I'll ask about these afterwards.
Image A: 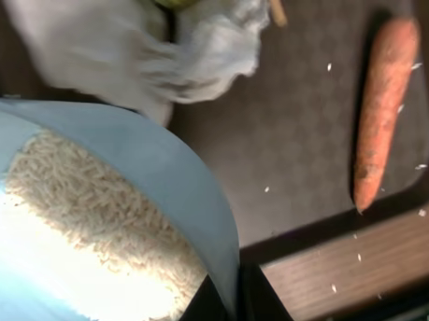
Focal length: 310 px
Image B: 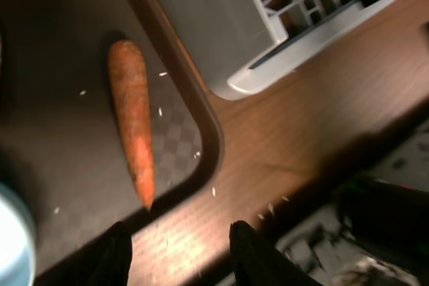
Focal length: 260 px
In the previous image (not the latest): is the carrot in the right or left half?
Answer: Right.
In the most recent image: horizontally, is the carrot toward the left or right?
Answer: Left.
